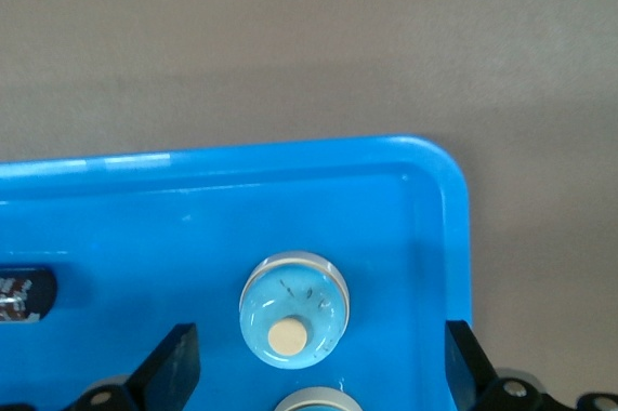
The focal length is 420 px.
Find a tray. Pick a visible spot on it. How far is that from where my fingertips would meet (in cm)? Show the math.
Where the fingertips would meet: pixel (321, 329), depth ≈ 16.4 cm
Tray: pixel (153, 240), depth ≈ 24.8 cm
Ahead = object depth - fingertip depth = 24.8 - 16.4 = 8.4 cm
Right of the fingertips ≈ -10.6 cm
Down from the fingertips ≈ -2.2 cm
Straight-line distance = √(ahead² + right² + down²) = √(8.4² + (-10.6)² + (-2.2)²) = 13.7 cm
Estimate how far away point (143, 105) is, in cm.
24.0
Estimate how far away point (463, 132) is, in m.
0.246
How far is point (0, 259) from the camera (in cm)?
24.6
